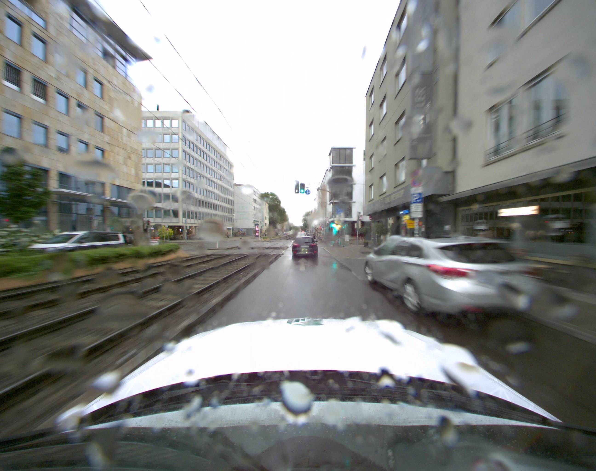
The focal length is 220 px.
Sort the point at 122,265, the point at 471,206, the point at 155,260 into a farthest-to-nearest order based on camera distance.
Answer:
1. the point at 155,260
2. the point at 122,265
3. the point at 471,206

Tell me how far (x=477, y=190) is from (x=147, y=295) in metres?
10.6

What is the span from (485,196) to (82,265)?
1570cm

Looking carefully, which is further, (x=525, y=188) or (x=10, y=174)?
(x=10, y=174)

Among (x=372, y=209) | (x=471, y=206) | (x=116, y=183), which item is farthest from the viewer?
(x=116, y=183)

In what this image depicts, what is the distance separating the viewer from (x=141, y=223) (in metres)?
28.1

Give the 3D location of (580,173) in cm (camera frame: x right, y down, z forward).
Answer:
(612, -132, 491)

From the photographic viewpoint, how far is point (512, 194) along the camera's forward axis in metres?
7.01

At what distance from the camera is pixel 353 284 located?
6926 millimetres

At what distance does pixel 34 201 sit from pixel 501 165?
23745mm

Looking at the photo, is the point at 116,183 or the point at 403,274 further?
the point at 116,183

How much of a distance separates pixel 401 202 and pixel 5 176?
23.0 meters

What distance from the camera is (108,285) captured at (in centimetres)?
673

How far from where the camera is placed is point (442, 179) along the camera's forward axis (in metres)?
10.1

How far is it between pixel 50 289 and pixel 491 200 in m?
14.4

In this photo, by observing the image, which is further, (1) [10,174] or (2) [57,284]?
(1) [10,174]

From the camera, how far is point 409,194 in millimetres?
9019

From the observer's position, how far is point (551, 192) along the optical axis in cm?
585

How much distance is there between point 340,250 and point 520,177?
48.3 ft

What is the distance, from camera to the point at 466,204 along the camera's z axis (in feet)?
30.0

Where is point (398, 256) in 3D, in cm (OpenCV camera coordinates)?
(218, 50, 505)

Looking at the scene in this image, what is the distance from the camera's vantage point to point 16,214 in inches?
518

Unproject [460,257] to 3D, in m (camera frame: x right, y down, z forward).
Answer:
(2.56, 0.38, 3.60)
